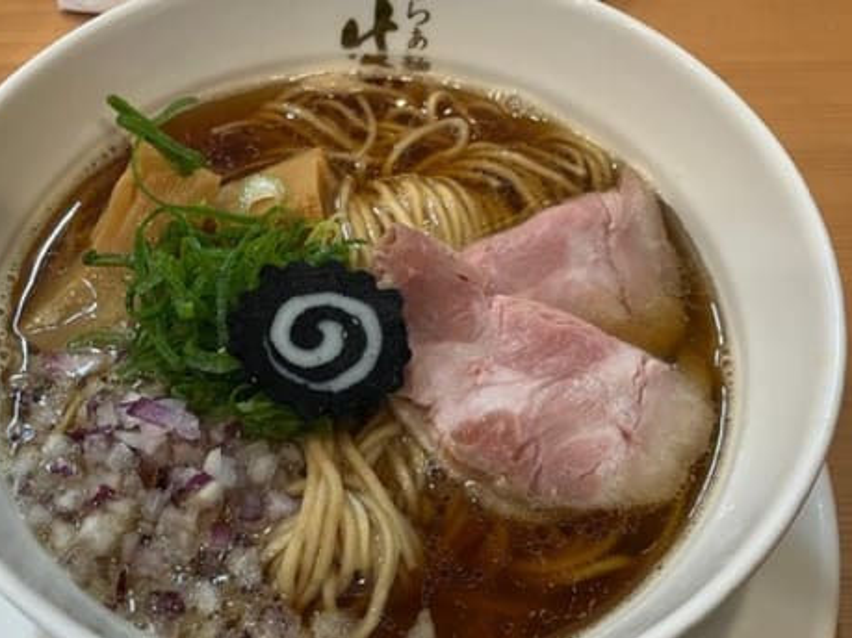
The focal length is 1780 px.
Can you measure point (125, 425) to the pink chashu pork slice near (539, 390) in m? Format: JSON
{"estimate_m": 0.089}

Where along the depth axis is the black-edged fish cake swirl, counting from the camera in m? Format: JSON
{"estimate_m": 0.371}

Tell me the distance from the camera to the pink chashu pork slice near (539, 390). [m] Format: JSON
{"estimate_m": 0.382}

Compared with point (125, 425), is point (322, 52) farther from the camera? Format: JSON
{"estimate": true}

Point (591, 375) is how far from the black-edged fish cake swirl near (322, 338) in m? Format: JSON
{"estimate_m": 0.060}

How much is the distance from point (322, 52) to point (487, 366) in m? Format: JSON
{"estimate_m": 0.098}

